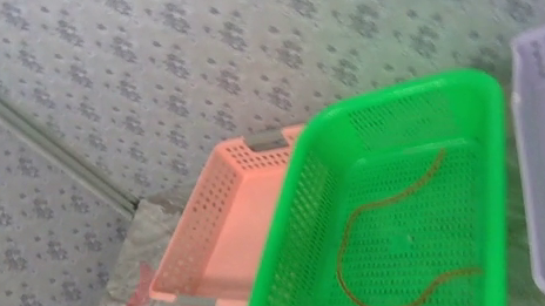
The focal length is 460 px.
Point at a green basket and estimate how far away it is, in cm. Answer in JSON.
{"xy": [397, 169], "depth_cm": 63.6}
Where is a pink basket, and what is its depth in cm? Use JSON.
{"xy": [207, 271], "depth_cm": 75.1}
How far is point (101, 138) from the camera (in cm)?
91.7
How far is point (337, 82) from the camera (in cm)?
69.5
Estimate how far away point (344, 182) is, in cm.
67.5
